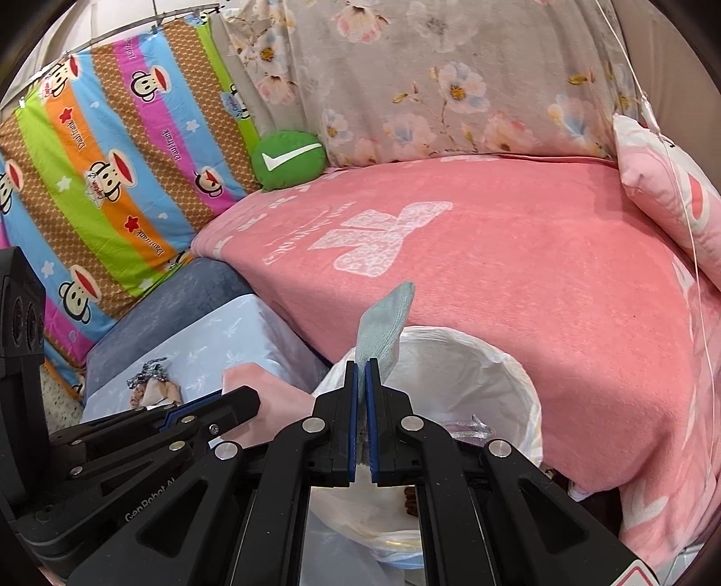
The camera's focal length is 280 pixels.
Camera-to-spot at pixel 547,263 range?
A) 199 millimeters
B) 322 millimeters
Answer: B
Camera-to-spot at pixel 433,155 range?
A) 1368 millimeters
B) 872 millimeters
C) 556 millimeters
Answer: B
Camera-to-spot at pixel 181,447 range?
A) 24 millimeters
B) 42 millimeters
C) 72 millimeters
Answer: C
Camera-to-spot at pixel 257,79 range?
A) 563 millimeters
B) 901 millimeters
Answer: B
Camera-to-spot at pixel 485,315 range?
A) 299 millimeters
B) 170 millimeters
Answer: A
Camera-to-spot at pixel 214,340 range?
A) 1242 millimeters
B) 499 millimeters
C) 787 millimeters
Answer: B
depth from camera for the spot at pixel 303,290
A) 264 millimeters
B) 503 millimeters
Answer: B
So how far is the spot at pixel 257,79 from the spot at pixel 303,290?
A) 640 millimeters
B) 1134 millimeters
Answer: B
